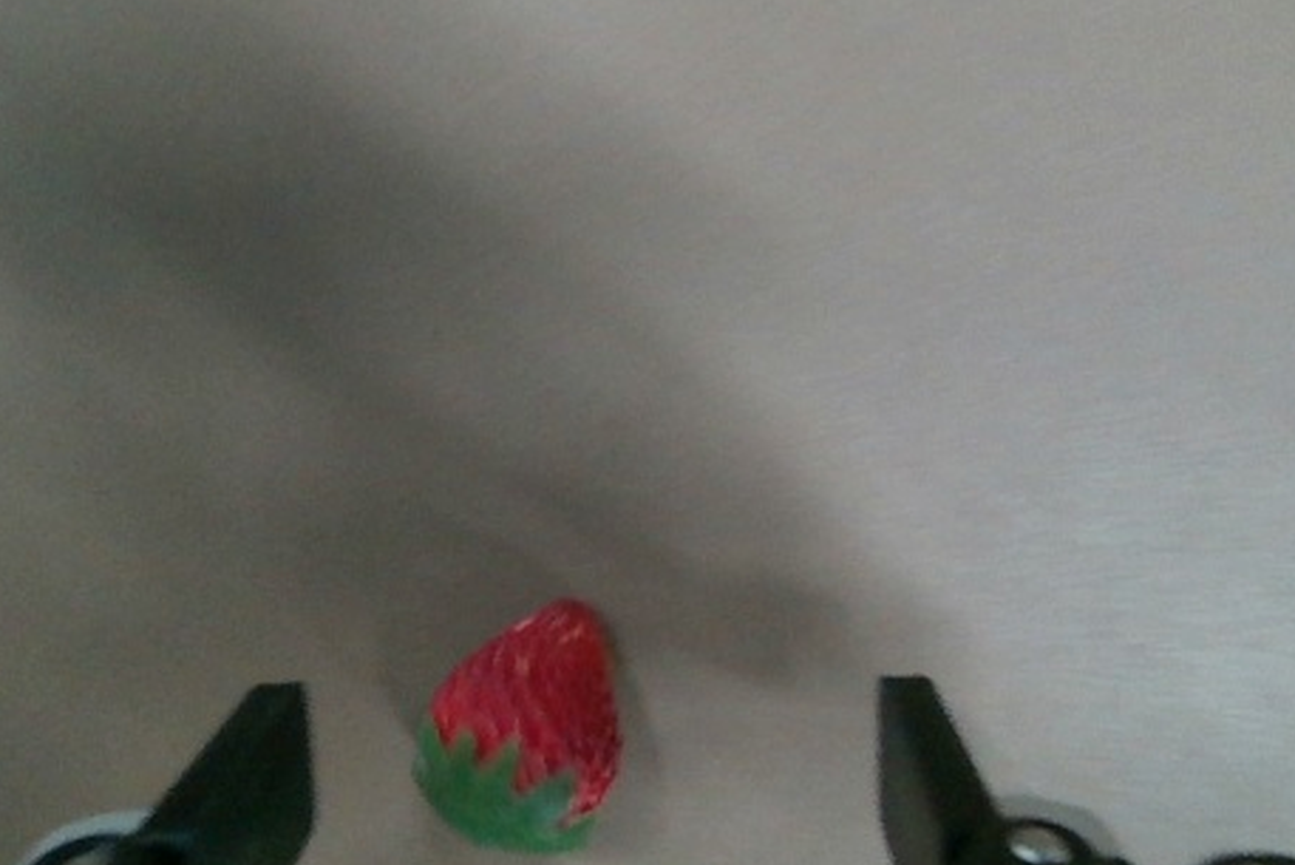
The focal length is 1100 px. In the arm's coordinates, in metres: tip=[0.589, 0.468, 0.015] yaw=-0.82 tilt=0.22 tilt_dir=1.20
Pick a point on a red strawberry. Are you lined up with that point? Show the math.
Red strawberry: pixel (519, 758)
Going straight down, the gripper lands at: (595, 709)
Gap right in the picture: about -0.010 m
Gap up in the picture: about -0.005 m
Picture right, in the arm's axes = (cos(yaw), sin(yaw)) = (cos(-0.82), sin(-0.82)) = (0.682, -0.731)
Picture up, in the arm's axes = (-sin(yaw), cos(yaw)) = (0.731, 0.682)
Move = gap right * picture right + gap up * picture up = -0.010 * (0.682, -0.731) + (-0.005) * (0.731, 0.682) = (-0.010, 0.004) m
New position = tip + move = (0.589, 0.468) + (-0.010, 0.004) = (0.579, 0.472) m
Length of the move = sqrt((-0.010)^2 + 0.004^2) = 0.011 m
Lined up (within 0.02 m)? 0.011 < 0.02, so yes
